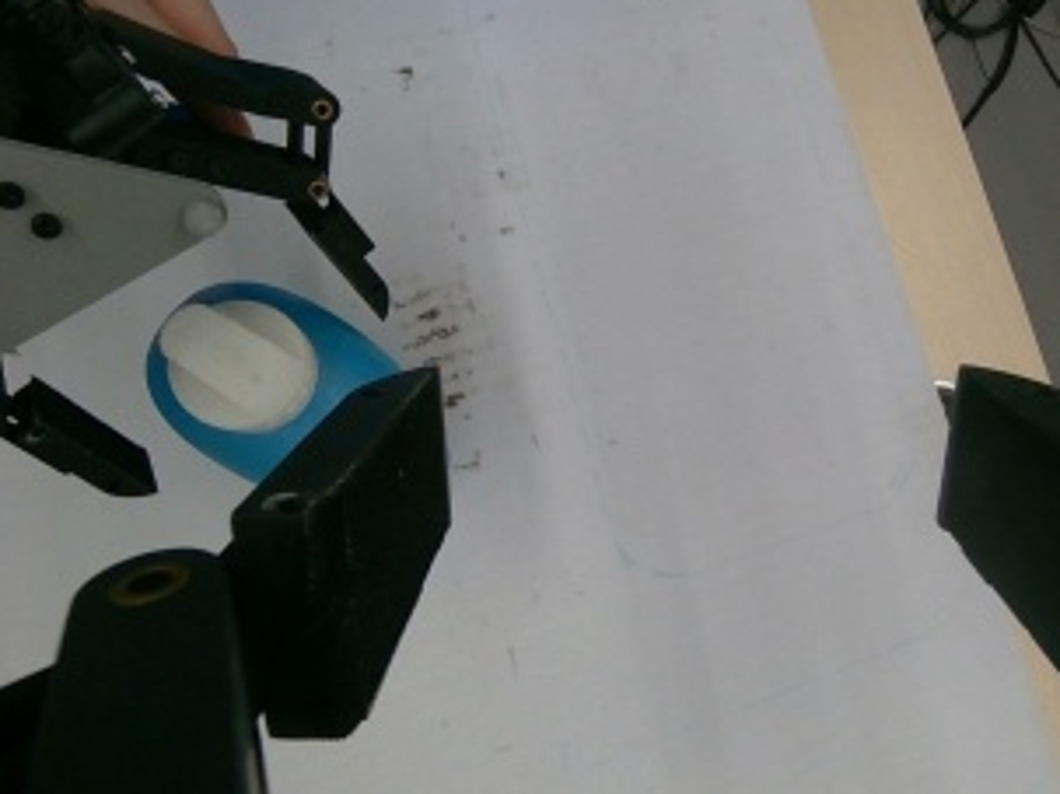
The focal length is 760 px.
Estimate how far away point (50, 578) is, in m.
0.34
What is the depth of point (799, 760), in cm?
38.6
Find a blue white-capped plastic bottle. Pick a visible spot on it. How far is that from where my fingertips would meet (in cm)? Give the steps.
Where the fingertips would meet: pixel (685, 417), depth ≈ 11.2 cm
Blue white-capped plastic bottle: pixel (257, 362), depth ≈ 18.4 cm
Ahead = object depth − fingertip depth = 18.4 − 11.2 = 7.2 cm
Right of the fingertips ≈ -9.8 cm
Down from the fingertips ≈ -0.9 cm
Total distance = √(ahead² + right² + down²) = √(7.2² + (-9.8)² + (-0.9)²) = 12.2 cm
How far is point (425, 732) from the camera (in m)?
0.36
